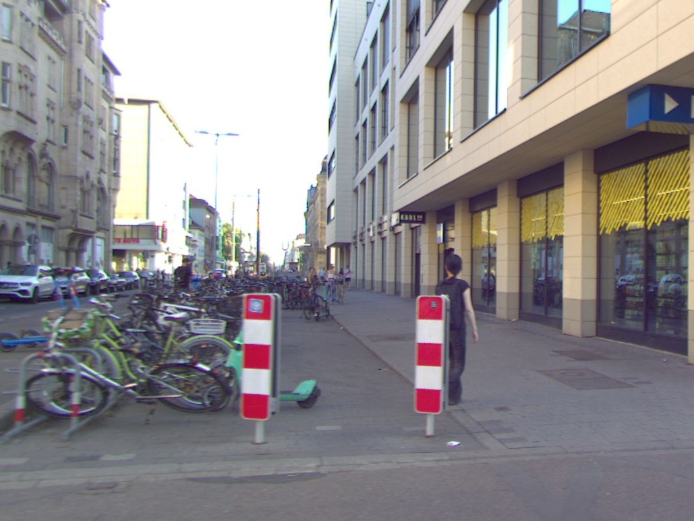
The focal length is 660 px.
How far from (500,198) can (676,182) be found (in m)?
7.98

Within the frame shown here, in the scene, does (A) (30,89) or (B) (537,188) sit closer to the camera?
(B) (537,188)

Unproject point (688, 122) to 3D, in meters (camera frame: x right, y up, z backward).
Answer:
(4.96, 1.95, -9.00)

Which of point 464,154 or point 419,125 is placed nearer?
point 464,154

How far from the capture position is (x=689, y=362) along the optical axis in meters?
8.91

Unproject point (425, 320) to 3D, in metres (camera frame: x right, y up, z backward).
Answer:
(0.72, -0.52, -5.94)

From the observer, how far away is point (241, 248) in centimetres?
7796

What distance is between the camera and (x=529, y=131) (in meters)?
12.1

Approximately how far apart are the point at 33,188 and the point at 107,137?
20.9 meters

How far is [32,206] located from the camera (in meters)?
51.7

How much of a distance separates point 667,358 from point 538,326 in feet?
17.3

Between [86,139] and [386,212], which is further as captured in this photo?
[86,139]

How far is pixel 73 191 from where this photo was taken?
57109 mm

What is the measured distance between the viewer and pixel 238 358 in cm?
575

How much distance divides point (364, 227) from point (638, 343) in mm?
37154

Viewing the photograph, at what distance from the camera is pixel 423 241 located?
2802 cm

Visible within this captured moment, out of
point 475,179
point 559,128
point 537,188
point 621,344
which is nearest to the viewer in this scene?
point 621,344

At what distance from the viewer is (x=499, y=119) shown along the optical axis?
13.9 m

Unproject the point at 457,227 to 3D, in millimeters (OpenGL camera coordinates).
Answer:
(3836, 1107, -22550)

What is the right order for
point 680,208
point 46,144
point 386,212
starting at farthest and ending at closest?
point 46,144
point 386,212
point 680,208

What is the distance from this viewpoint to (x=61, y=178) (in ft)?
187

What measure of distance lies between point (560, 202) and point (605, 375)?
6384mm

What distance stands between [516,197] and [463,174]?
5.14ft
